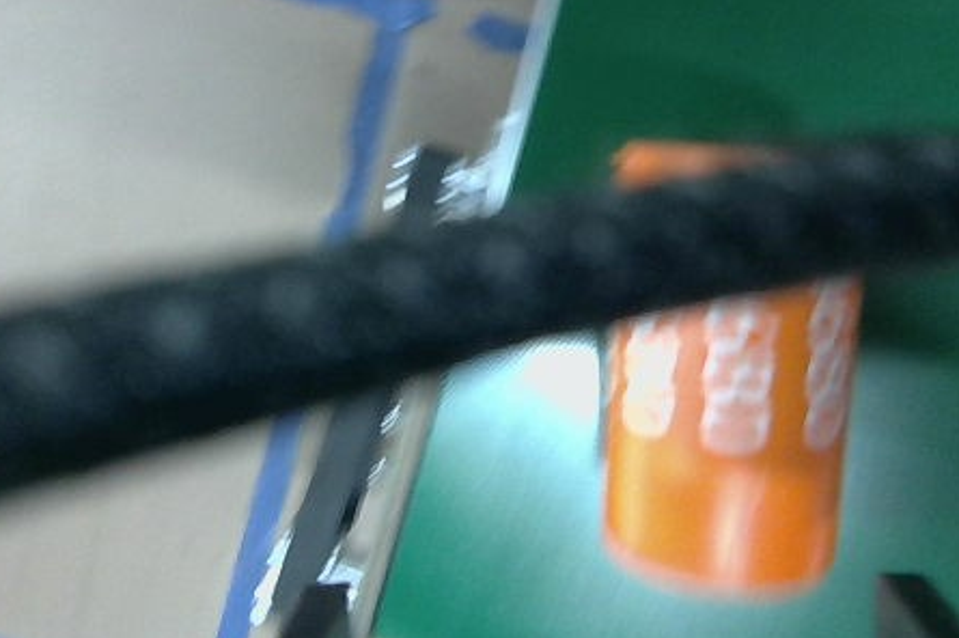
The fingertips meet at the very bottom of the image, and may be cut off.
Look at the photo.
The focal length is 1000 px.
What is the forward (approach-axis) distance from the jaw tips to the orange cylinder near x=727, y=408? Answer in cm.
2.7
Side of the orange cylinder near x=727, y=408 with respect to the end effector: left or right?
right
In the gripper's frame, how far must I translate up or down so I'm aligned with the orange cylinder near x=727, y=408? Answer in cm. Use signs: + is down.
-2.7
